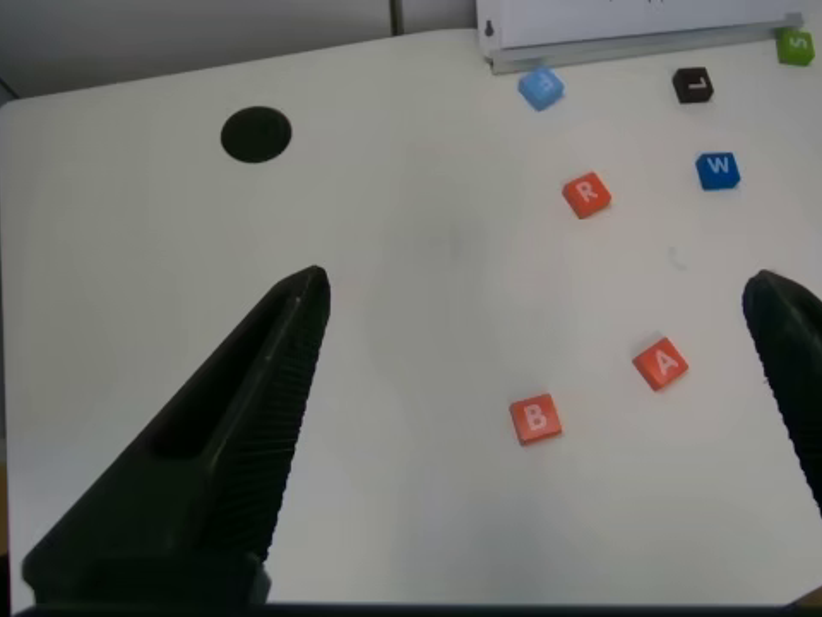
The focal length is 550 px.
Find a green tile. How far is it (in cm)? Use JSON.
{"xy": [795, 40], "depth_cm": 54.9}
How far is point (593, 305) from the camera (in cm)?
44.6
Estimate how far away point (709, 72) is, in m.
0.545
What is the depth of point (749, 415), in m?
0.426
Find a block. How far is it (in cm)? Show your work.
Pixel: (536, 419)
Edges: (515, 425), (556, 413)
Span in pixels = √((556 - 515)² + (425 - 413)²) = 43 px
Actual span ≈ 3.1 cm
Distance = focal length · actual span / span in pixels = 550 · 3.1 / 43 = 39.7 cm
